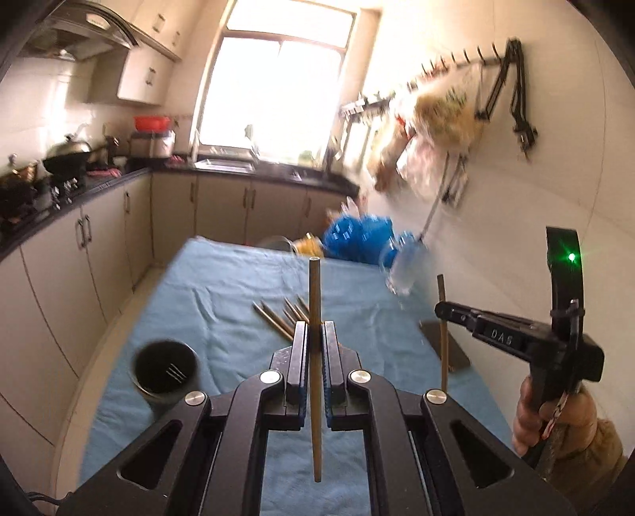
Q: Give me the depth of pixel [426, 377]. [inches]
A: 16.0 in.
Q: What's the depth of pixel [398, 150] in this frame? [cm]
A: 97.7 cm.
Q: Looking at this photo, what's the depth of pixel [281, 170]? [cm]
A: 160.3 cm.
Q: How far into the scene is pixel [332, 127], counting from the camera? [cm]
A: 178.9 cm.
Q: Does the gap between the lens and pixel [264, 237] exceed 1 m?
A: Yes.
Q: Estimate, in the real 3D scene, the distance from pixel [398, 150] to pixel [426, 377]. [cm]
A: 95.3 cm.
